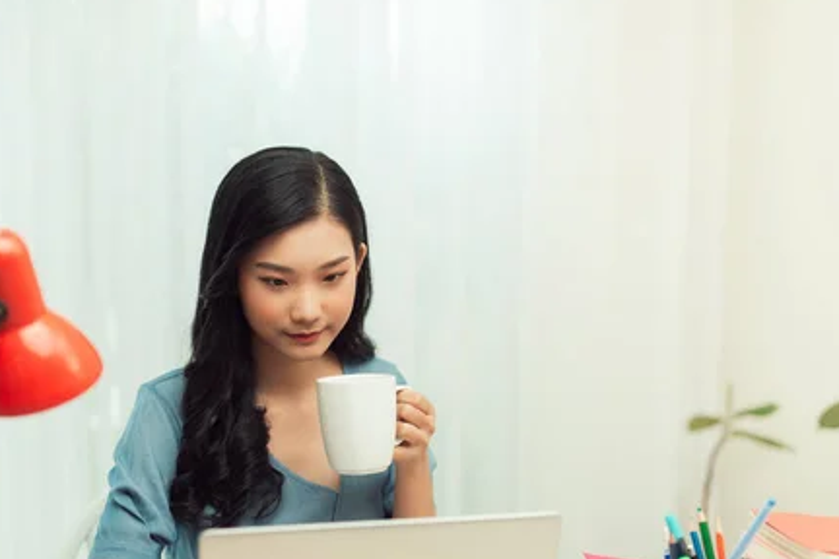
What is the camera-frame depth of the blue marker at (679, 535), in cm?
112.8
